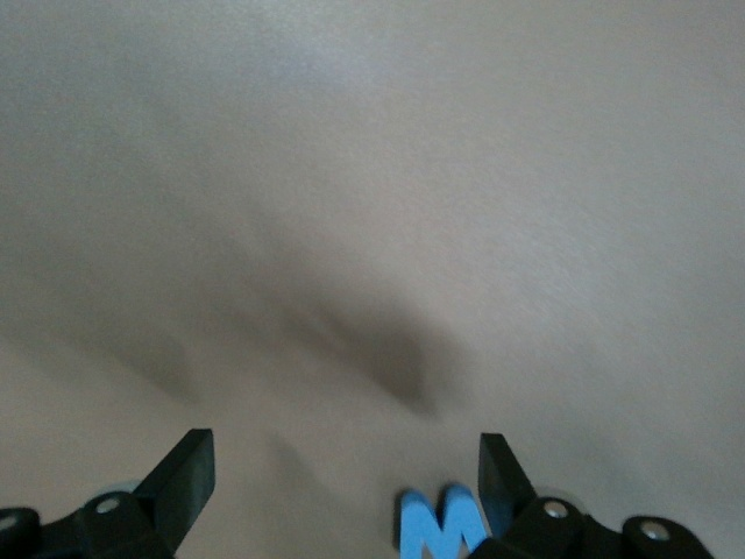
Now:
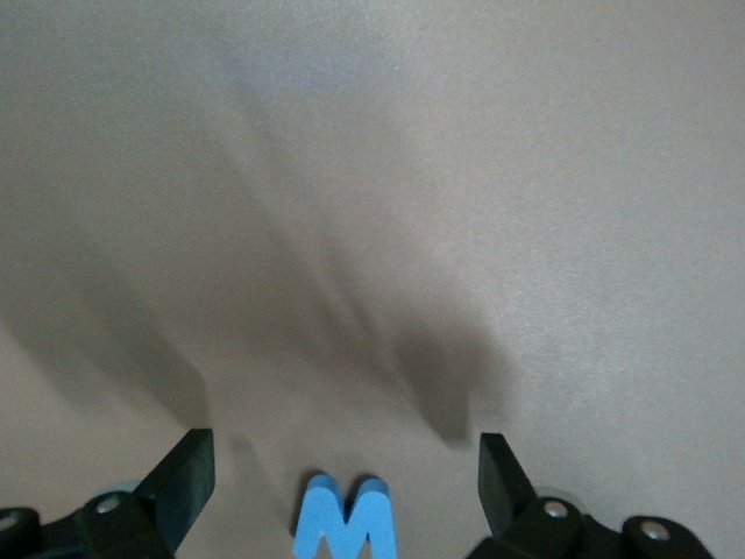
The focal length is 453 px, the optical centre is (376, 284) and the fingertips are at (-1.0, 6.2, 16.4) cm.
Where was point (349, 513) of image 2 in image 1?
[443, 521]
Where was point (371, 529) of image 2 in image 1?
[465, 531]
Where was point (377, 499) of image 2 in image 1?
[465, 504]
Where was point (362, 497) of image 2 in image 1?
[451, 505]
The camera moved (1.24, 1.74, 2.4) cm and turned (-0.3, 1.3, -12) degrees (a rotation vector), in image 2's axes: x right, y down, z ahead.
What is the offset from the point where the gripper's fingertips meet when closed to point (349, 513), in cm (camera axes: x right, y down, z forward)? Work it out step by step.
Same point in image 1: (443, 521)
Lens distortion: small
Without the rotation = (443, 521) rotated by (0.3, -1.3, 12) degrees = (382, 525)
Parallax in x = 382 - 349 = 33 px
Pixels from centre = 382 - 376 = 6 px
Depth = (focal length * move right - pixels from centre * move ahead) / parallax = (453 * 1.24 - 6 * 2.4) / 33 = (561.72 - 14.4) / 33 = 547.32 / 33 = 16.6 cm
Right of the camera = (x - centre x) * depth / focal length = (349 - 376) * 16.6 / 453 = -1.0 cm
Down from the camera = (y - centre y) * depth / focal length = (513 - 284) * 16.6 / 453 = 8.4 cm
Offset = (right, down, depth) - fingertips = (-1.0, 8.4, 16.6) - (-1.0, 6.2, 16.4) = (0.0, 2.2, 0.2) cm
If I closed now, would that point be between the fingertips? no
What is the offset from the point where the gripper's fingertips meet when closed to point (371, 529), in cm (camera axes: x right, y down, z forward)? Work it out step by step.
Same point in image 1: (465, 531)
Lens distortion: small
Without the rotation = (465, 531) rotated by (0.3, -1.3, 12) degrees = (402, 539)
Parallax in x = 402 - 371 = 31 px
Pixels from centre = 402 - 376 = 26 px
Depth = (focal length * move right - pixels from centre * move ahead) / parallax = (453 * 1.24 - 26 * 2.4) / 31 = (561.72 - 62.4) / 31 = 499.32 / 31 = 16.1 cm
Right of the camera = (x - centre x) * depth / focal length = (371 - 376) * 16.1 / 453 = -0.2 cm
Down from the camera = (y - centre y) * depth / focal length = (529 - 284) * 16.1 / 453 = 8.7 cm
Offset = (right, down, depth) - fingertips = (-0.2, 8.7, 16.1) - (-1.0, 6.2, 16.4) = (0.8, 2.5, -0.3) cm
If I closed now, would that point be between the fingertips? no
